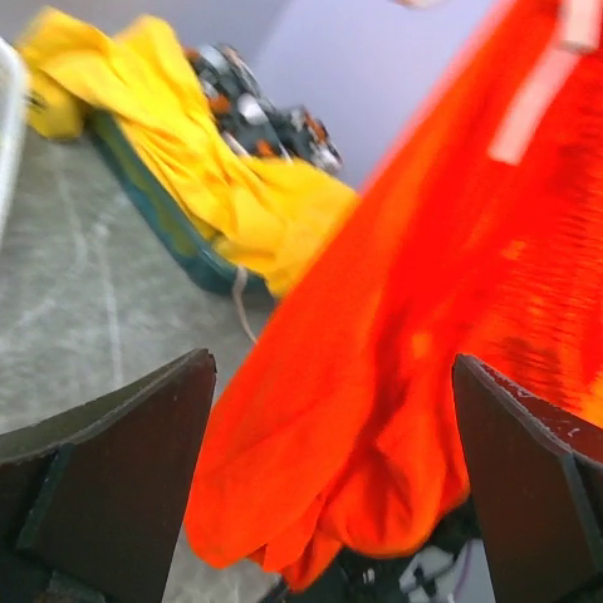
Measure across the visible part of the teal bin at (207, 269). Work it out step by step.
Actual size ≈ 28.0 cm
Opposite edges: (89, 122), (229, 293)
Apparent size = sqrt((229 - 89)^2 + (293 - 122)^2) = 221 px
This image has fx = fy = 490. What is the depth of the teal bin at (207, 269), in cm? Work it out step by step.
Distance from the camera = focal length * actual size / apparent size = 490 * 28.0 / 221 = 62.1 cm
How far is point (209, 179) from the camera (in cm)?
57.1
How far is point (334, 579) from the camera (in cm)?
52.2
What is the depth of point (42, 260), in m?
0.509
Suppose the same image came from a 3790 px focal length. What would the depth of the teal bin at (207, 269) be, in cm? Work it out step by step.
Distance from the camera = focal length * actual size / apparent size = 3790 * 28.0 / 221 = 480.2 cm
